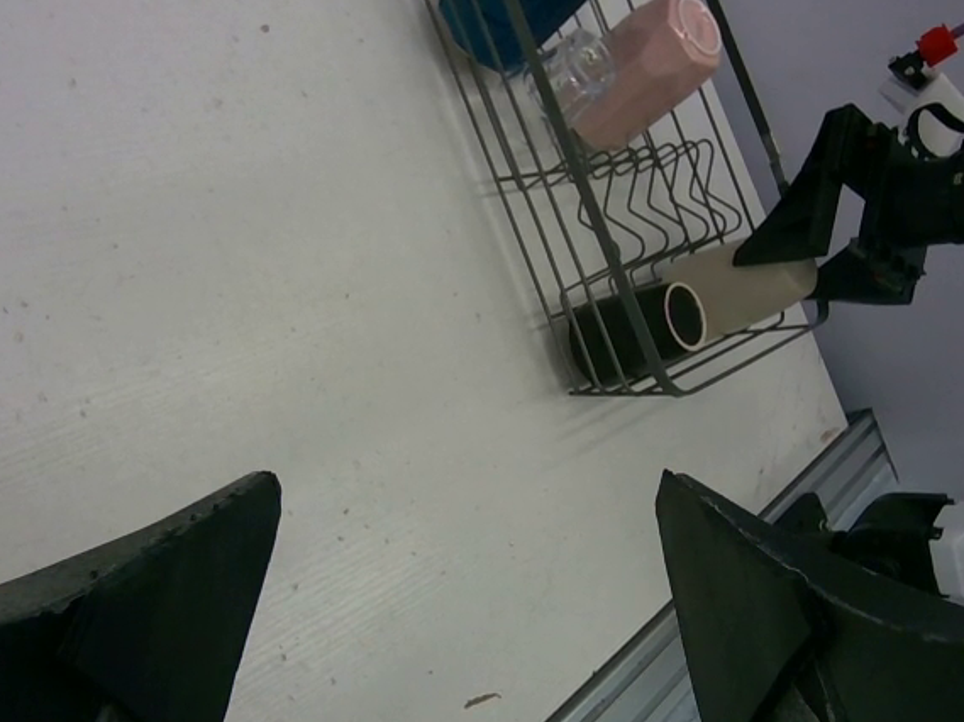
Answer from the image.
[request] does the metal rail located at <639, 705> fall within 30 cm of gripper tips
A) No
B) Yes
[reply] A) No
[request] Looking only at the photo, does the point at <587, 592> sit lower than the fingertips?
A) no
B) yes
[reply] B) yes
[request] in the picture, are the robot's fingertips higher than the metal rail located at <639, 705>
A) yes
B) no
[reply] A) yes
